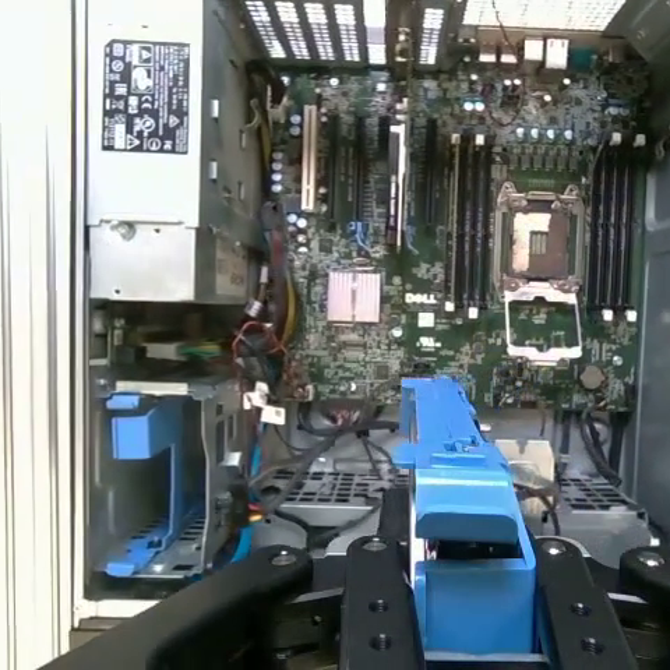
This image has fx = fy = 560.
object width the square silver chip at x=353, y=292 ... 44 mm
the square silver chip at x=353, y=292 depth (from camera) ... 469 mm
